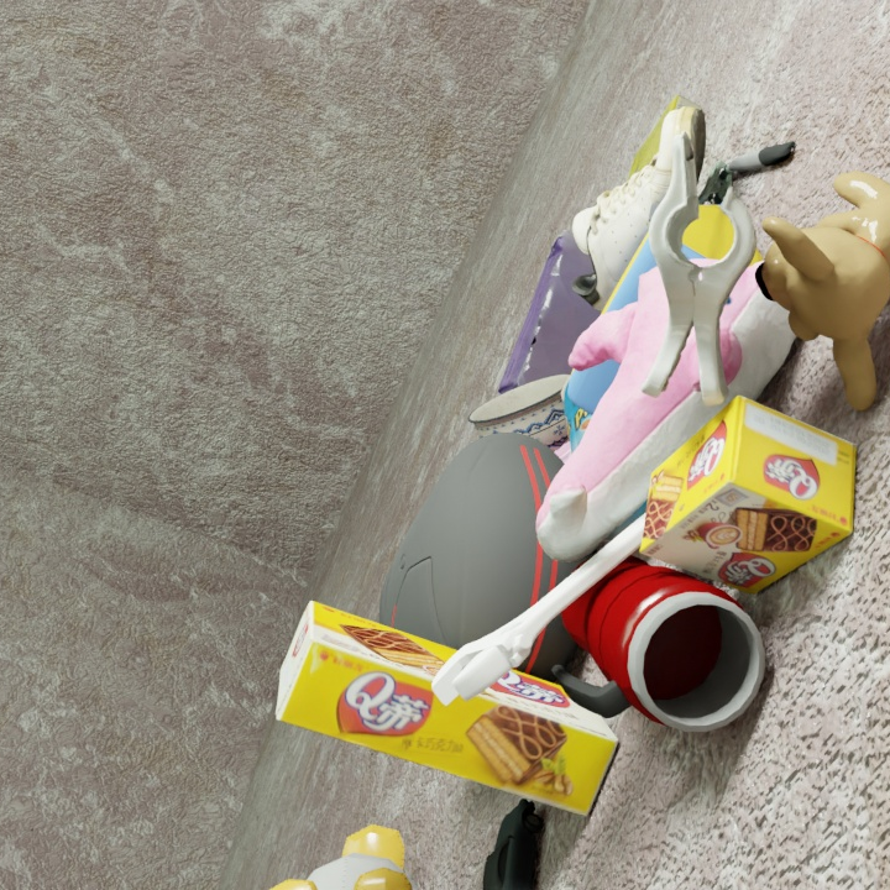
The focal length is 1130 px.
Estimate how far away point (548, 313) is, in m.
1.217
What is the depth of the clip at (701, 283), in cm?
63.8
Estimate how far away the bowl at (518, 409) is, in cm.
114.8
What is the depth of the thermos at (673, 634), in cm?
71.7
